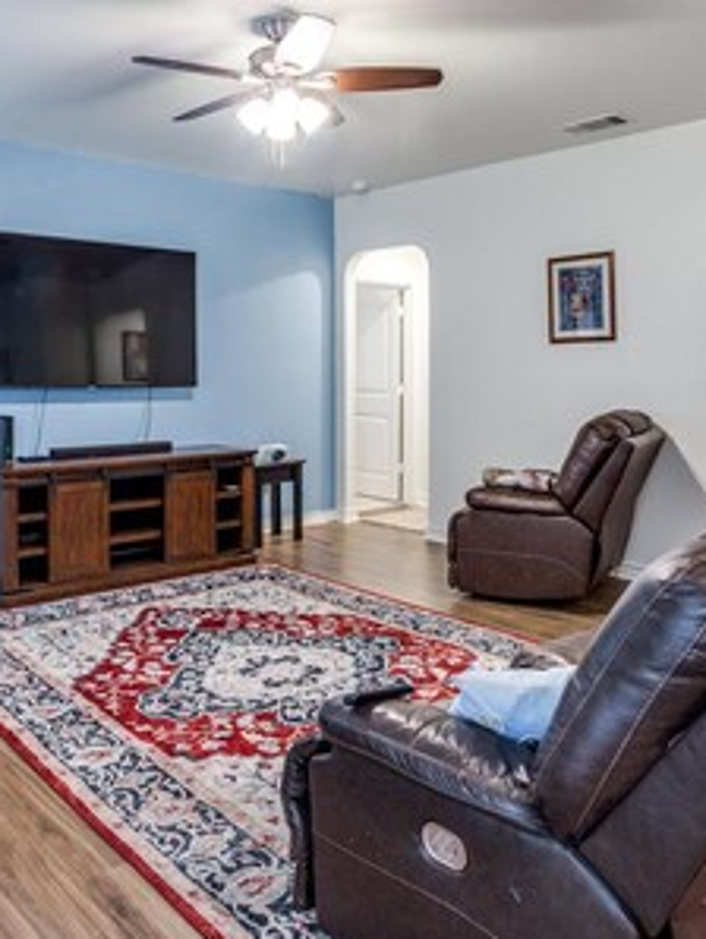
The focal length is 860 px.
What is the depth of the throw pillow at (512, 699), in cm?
161.1
